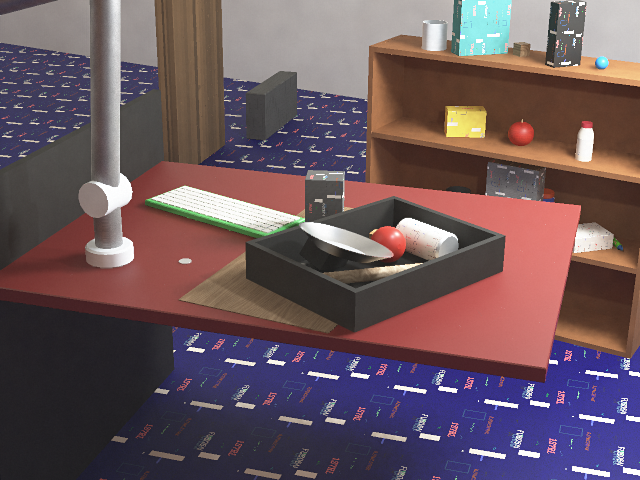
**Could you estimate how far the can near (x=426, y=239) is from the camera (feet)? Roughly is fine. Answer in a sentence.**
The distance from the camera to the can near (x=426, y=239) is 7 feet.

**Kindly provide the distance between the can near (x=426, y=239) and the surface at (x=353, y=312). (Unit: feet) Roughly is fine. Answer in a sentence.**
The surface at (x=353, y=312) lies at a distance from the can near (x=426, y=239) of about 1 foot.

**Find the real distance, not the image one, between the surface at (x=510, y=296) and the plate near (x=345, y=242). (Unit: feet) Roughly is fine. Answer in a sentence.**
Measured point to point, the surface at (x=510, y=296) and the plate near (x=345, y=242) are 1 foot apart.

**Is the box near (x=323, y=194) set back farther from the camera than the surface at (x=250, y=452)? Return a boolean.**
false

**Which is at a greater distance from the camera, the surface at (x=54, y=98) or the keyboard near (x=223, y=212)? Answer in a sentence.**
Between the surface at (x=54, y=98) and the keyboard near (x=223, y=212), the one lying at greater depth is the surface at (x=54, y=98).

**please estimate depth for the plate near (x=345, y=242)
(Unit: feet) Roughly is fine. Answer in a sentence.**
The estimated depth of the plate near (x=345, y=242) from the camera is 7 feet.

